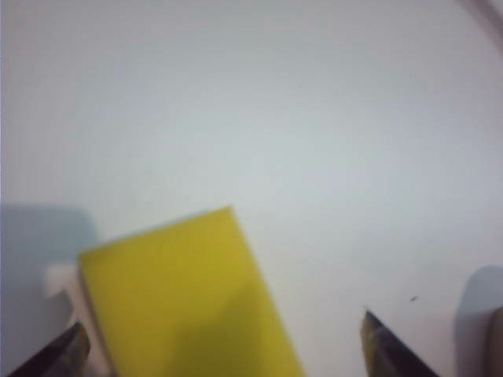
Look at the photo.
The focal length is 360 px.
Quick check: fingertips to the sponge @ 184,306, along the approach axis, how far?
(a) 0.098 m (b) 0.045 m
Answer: b
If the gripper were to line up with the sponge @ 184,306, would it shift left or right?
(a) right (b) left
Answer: b
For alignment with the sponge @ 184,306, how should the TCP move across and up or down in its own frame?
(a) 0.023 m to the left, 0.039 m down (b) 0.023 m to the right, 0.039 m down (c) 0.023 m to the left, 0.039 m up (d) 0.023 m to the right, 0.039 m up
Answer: a
